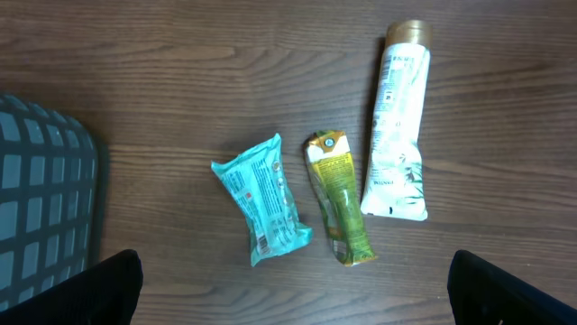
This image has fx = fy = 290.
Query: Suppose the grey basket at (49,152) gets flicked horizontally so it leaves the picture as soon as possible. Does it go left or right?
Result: left
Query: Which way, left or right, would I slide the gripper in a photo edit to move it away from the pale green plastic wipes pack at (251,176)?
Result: right
